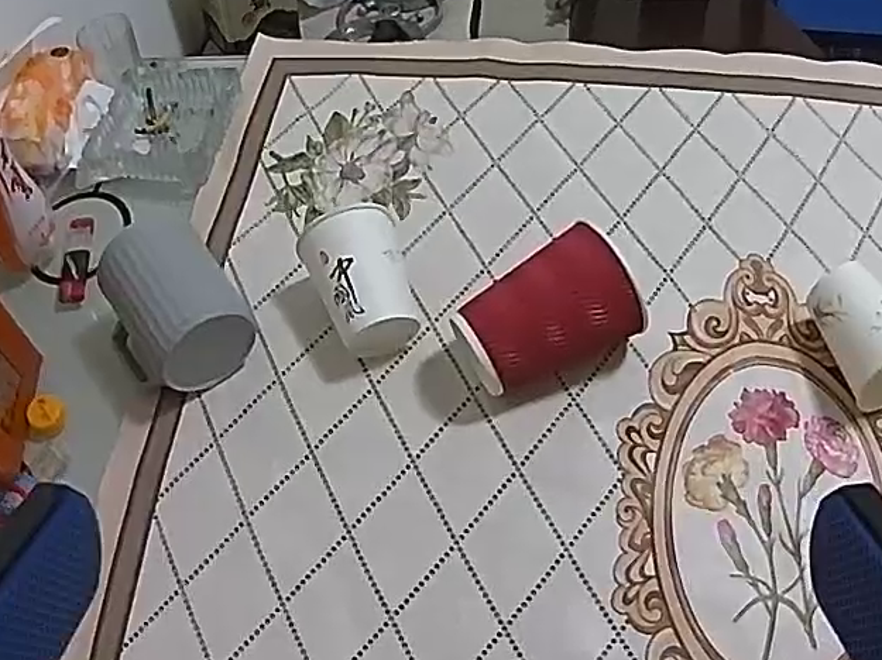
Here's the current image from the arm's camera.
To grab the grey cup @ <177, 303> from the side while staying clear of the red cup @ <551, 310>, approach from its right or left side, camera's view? Left.
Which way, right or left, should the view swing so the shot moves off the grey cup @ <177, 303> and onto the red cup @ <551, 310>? Right.
